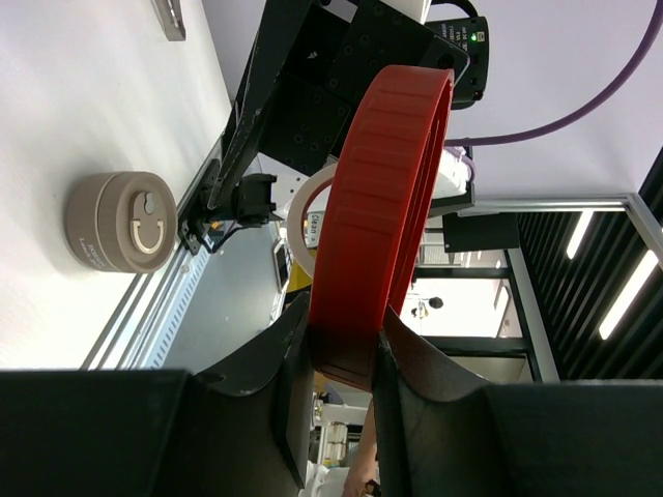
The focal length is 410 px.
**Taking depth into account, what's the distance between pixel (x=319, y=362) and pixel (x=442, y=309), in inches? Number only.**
200.2

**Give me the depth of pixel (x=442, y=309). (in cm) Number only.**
498.3

